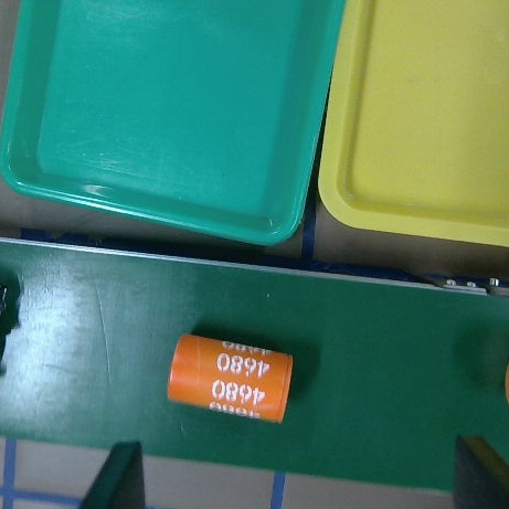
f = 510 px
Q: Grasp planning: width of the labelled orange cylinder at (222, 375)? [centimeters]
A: 4.7
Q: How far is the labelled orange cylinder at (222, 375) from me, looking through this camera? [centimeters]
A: 35.0
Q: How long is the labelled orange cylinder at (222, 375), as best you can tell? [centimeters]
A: 8.1
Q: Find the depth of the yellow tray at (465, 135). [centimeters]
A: 41.8
